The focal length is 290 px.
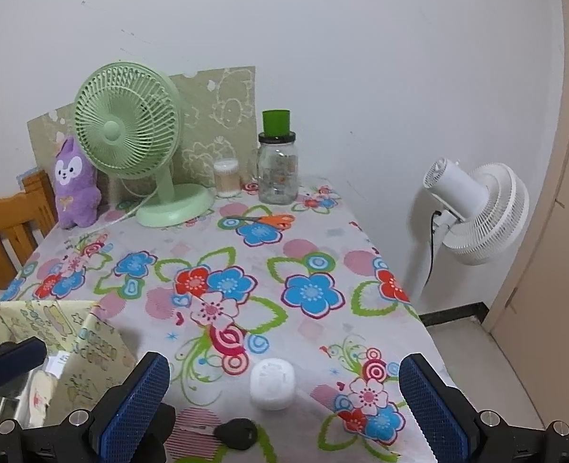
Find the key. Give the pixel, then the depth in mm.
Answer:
(237, 433), 205 mm

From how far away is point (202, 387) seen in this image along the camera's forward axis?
25.2 centimetres

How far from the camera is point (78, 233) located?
54.2 cm

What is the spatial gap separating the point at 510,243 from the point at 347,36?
1.932 feet

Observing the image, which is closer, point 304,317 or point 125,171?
point 304,317

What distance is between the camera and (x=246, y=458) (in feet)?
0.624

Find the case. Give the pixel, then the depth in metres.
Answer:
(273, 384), 0.238 metres

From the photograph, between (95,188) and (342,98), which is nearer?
(95,188)

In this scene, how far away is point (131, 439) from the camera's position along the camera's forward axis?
0.064 metres

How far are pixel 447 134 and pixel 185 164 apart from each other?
0.704 metres

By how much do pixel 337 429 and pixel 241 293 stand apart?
21.2cm

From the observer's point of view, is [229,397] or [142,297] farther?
[142,297]

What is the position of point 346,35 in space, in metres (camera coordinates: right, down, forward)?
(0.139, -0.455, 0.551)

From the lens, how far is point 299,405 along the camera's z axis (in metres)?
0.237

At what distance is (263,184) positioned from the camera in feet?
1.884

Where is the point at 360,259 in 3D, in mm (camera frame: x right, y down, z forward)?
(115, 41, 430)

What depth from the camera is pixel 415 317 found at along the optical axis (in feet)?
1.075

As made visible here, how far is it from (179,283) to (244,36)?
52.4 cm

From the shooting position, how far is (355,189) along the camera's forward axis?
0.762 m
